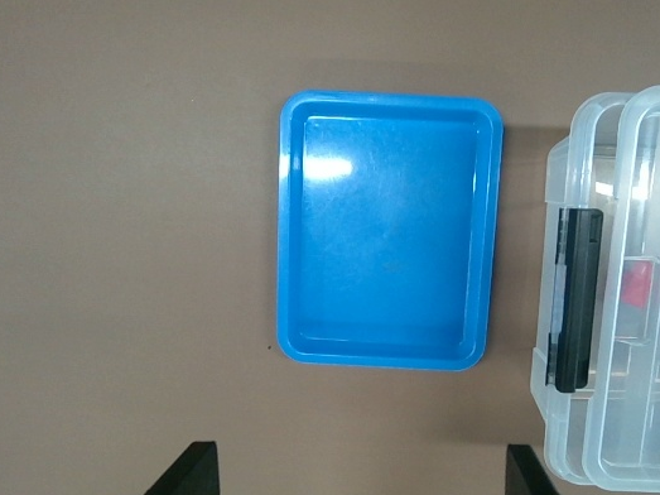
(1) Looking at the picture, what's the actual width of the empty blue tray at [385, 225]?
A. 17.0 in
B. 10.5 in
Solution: B. 10.5 in
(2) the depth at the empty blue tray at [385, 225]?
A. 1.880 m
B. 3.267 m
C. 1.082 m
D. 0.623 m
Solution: D. 0.623 m
